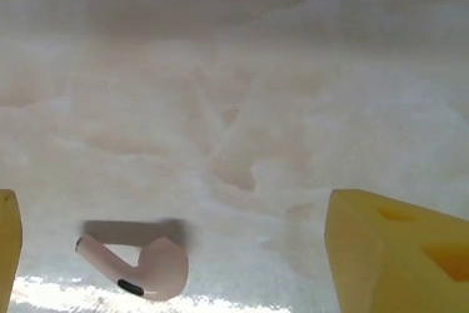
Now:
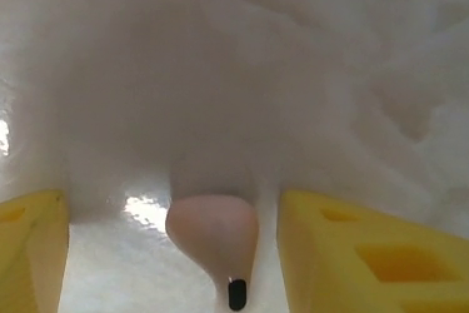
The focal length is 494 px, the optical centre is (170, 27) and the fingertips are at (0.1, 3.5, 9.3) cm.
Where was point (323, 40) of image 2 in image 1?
[170, 158]
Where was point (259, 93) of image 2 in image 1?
[152, 200]
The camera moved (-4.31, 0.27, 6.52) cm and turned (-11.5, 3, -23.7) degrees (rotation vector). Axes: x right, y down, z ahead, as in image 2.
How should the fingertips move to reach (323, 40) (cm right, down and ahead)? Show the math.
Match in image 1: (170, 158)
Lens distortion: small
With the camera's turn undone = (170, 158) rotated by (11.5, -3, 23.7) degrees = (114, 43)
Disparity in x = 114 - 323 = -209 px
Pixels from centre = 114 - 170 = -56 px
Depth = (focal length * move right - pixels from centre * move ahead) / disparity = (494 * (-4.31) - (-56) * 6.52) / (-209) = (-2129.14 - (-365.12)) / (-209) = -1764.02 / (-209) = 8.4 cm
Right of the camera = (x - centre x) * depth / focal length = (323 - 170) * 8.4 / 494 = 2.6 cm
Down from the camera = (y - centre y) * depth / focal length = (40 - 27) * 8.4 / 494 = 0.2 cm
Offset = (right, down, depth) - fingertips = (2.6, 0.2, 8.4) - (0.1, 3.5, 9.3) = (2.5, -3.3, -0.9) cm
Between the fingers? no
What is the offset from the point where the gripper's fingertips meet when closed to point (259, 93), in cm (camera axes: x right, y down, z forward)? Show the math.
Match in image 1: (152, 200)
Lens distortion: small
With the camera's turn undone = (152, 200) rotated by (11.5, -3, 23.7) degrees = (82, 72)
Disparity in x = 82 - 259 = -177 px
Pixels from centre = 82 - 170 = -88 px
Depth = (focal length * move right - pixels from centre * move ahead) / disparity = (494 * (-4.31) - (-88) * 6.52) / (-177) = (-2129.14 - (-573.76)) / (-177) = -1555.38 / (-177) = 8.8 cm
Right of the camera = (x - centre x) * depth / focal length = (259 - 170) * 8.8 / 494 = 1.6 cm
Down from the camera = (y - centre y) * depth / focal length = (93 - 27) * 8.8 / 494 = 1.2 cm
Offset = (right, down, depth) - fingertips = (1.6, 1.2, 8.8) - (0.1, 3.5, 9.3) = (1.5, -2.3, -0.5) cm
Between the fingers? no
